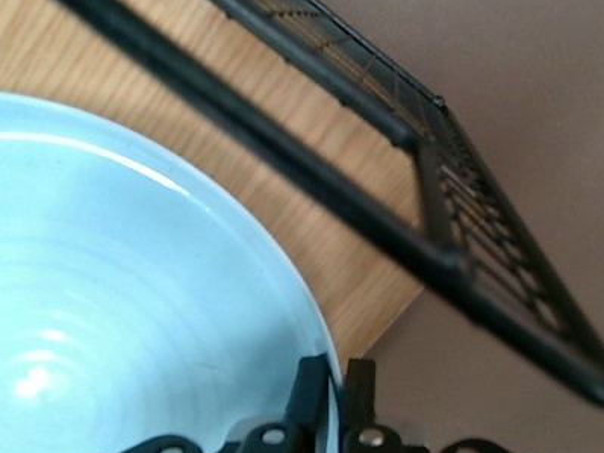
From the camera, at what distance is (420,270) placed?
61 mm

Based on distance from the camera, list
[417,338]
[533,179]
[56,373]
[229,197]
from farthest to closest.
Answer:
[417,338], [533,179], [56,373], [229,197]

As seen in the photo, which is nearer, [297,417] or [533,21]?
[297,417]

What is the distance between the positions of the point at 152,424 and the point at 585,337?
0.453ft

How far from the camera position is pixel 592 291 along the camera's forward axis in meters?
0.32

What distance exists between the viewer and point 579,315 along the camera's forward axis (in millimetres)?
86

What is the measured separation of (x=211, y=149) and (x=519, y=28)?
20.0 cm

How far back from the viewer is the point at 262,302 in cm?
16.5

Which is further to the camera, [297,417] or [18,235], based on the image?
[18,235]

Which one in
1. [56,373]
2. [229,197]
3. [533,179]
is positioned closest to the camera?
[229,197]

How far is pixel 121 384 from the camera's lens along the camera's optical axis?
17.5 centimetres

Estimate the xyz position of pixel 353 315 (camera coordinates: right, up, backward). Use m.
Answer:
(0.015, -0.025, -0.165)

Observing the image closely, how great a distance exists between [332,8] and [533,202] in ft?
0.49

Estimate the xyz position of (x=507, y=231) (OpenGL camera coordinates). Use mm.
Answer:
(43, -1, -118)

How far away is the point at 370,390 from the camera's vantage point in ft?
0.46

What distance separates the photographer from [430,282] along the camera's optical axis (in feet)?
0.20

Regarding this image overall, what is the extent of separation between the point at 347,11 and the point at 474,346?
20.3cm

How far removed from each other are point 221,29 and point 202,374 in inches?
3.74

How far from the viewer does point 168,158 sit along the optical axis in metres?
0.15

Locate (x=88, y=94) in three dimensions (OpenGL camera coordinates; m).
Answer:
(-0.053, 0.033, -0.152)

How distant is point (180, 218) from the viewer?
0.523 feet

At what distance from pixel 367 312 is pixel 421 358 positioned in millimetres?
199

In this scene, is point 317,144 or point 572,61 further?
point 572,61
